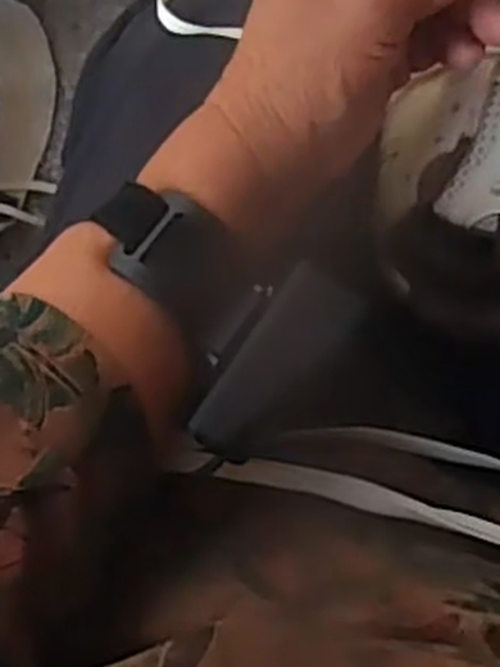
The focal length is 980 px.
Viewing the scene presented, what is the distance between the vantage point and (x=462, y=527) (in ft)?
1.234

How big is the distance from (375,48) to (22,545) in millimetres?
194

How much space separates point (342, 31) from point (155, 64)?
0.403 feet

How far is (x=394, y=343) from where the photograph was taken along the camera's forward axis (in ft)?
1.639

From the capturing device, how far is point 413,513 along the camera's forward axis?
377 millimetres

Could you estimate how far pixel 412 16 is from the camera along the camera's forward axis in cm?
32.9

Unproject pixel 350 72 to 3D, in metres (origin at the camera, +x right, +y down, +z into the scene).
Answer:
(0.034, -0.087, 0.324)

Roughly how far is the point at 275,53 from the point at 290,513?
16.7 centimetres

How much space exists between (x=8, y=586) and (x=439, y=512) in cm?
16.8

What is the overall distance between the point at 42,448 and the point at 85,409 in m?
0.019

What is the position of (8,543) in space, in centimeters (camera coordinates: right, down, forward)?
(-6.9, 5.9, 28.3)

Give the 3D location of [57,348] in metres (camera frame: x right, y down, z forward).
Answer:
(-0.061, 0.005, 0.306)

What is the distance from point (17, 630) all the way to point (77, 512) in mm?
37

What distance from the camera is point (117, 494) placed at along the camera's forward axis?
0.321 metres

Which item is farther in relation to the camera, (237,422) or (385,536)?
(385,536)

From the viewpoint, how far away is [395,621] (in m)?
0.313

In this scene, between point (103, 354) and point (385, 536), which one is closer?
point (103, 354)

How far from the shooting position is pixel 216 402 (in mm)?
331

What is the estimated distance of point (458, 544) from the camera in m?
0.372

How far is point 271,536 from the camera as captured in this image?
14.35 inches
